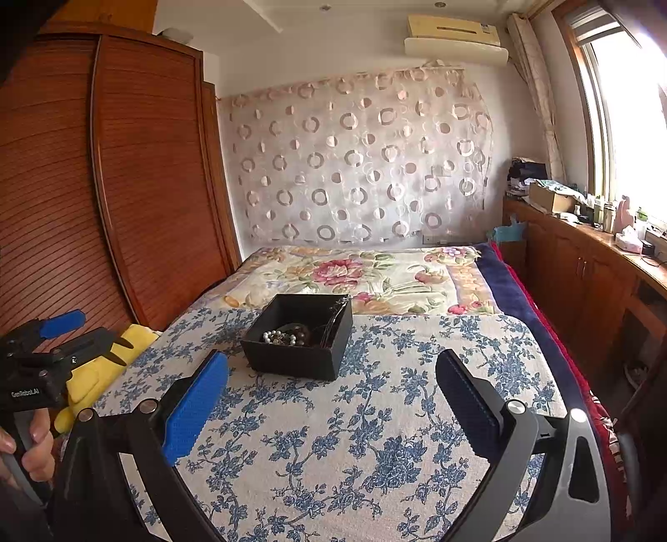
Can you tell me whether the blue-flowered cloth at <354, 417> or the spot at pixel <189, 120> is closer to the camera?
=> the blue-flowered cloth at <354, 417>
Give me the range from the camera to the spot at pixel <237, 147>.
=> 203.7 centimetres
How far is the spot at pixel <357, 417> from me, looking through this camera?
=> 25.9 centimetres
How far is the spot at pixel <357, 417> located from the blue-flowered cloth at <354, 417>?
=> 0.3 centimetres
